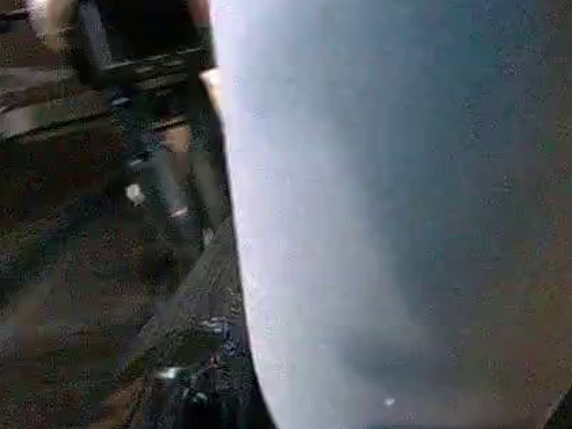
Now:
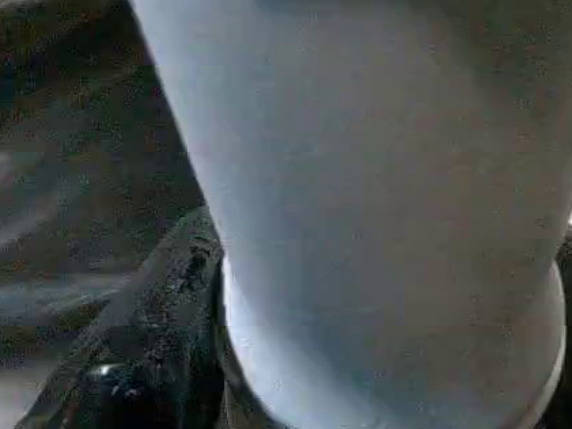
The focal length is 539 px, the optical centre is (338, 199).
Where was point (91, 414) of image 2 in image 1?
on the gripper
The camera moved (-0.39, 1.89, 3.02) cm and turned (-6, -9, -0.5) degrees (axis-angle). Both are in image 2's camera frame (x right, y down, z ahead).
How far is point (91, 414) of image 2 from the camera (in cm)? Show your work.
Same point in image 1: it moves with the camera, so can't triangulate
Depth ~ 5.9 cm
